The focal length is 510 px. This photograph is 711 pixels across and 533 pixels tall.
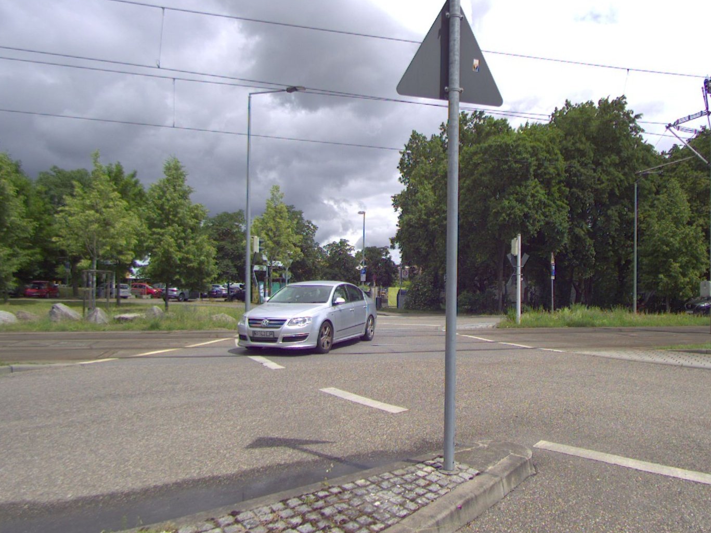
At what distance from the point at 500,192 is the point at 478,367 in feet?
88.0

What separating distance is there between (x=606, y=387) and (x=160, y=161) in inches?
1092

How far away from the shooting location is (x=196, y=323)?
15.4 metres

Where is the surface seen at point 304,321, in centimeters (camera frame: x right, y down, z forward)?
(-101, 104, 1017)

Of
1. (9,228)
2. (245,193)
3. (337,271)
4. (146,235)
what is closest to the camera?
(245,193)

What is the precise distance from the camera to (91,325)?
584 inches

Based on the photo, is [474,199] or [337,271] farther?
[337,271]

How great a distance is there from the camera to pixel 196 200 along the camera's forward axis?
30405 millimetres

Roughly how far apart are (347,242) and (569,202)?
150 ft

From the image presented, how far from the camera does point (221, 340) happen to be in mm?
11888

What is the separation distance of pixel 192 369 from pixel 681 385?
7.34 m

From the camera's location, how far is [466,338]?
504 inches

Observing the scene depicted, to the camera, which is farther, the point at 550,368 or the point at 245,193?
the point at 245,193

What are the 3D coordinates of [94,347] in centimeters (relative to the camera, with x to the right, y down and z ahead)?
(-531, 160, 1072)

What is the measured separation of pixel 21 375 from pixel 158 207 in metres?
23.6

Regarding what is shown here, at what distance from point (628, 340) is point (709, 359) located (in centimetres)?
323

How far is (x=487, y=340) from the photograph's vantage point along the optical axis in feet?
39.1

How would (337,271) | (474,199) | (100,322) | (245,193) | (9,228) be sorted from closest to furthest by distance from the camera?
(100,322) < (245,193) < (9,228) < (474,199) < (337,271)

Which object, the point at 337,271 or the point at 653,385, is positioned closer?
the point at 653,385

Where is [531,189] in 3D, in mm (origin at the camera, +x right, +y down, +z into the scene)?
(11437, -4814, 32812)

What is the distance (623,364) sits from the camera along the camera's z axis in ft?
29.2

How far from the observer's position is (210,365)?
826 cm

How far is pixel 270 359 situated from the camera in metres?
9.02
